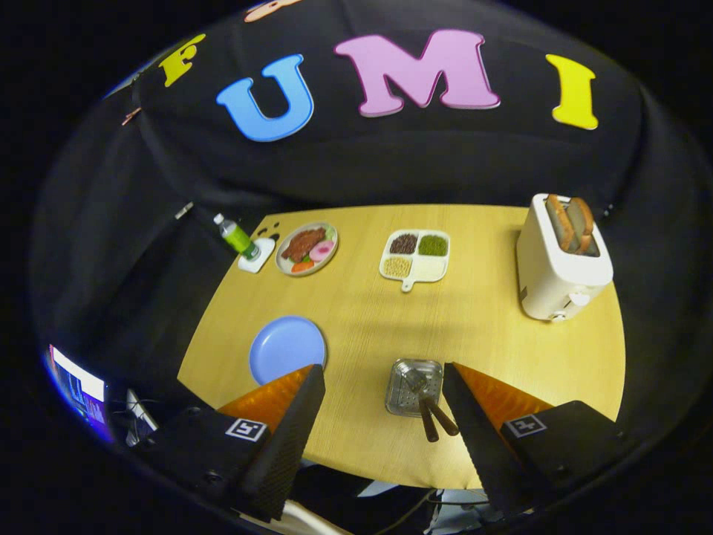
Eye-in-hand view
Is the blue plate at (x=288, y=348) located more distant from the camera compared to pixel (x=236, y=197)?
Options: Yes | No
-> No
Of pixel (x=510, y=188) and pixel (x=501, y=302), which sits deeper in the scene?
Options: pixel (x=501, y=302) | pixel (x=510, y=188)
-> pixel (x=510, y=188)
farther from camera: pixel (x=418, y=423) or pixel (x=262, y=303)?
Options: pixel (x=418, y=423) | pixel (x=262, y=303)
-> pixel (x=262, y=303)
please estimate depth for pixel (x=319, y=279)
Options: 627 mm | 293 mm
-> 627 mm
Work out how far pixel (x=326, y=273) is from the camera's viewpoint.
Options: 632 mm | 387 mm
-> 632 mm
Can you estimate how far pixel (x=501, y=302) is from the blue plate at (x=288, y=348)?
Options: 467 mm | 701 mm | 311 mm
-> 467 mm
